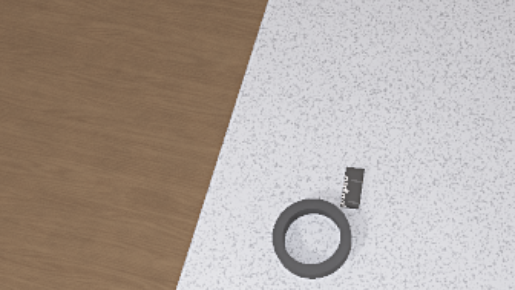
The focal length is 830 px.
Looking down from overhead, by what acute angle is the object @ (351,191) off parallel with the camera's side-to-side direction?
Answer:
80 degrees
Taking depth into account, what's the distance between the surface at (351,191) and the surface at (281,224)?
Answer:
106 millimeters
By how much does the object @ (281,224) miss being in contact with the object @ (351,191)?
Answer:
7 millimeters
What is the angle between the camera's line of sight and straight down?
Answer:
25 degrees
